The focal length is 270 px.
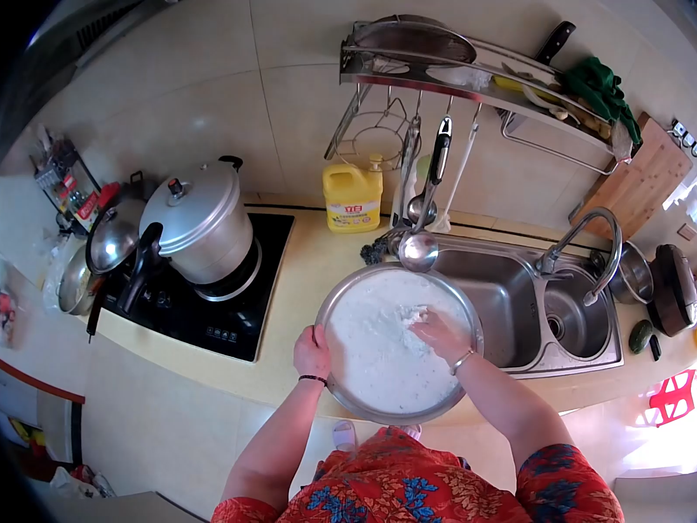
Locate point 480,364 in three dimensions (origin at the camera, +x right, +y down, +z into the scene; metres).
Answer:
(0.212, 0.169, 0.379)

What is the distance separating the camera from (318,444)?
1.078 metres

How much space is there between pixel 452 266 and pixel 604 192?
565 mm

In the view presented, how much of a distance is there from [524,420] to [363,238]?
2.003 feet

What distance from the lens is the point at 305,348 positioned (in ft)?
1.549

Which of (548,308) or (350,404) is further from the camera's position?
(548,308)

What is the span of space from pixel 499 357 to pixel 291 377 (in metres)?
0.647

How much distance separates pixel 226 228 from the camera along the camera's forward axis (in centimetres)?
52.9

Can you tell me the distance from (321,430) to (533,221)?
1.292 metres

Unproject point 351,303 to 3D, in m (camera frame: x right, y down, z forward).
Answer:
(0.006, 0.088, 0.567)

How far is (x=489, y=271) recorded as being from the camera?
791 mm

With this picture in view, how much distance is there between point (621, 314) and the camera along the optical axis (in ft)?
1.846

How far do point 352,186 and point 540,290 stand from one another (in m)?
0.645

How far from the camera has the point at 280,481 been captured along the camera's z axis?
28.2 centimetres

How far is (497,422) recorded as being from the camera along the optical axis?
31.0cm

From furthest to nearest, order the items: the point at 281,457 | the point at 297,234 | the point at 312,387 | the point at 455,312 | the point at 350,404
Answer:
the point at 297,234 → the point at 455,312 → the point at 350,404 → the point at 312,387 → the point at 281,457

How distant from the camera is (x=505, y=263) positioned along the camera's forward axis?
29.64 inches

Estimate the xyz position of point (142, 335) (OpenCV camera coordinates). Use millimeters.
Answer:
(-646, 222, 627)

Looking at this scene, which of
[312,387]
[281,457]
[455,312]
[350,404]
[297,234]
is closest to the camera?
[281,457]

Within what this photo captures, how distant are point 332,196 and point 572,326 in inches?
38.12

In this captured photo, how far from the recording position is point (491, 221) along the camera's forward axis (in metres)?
0.750

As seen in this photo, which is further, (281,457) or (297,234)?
(297,234)
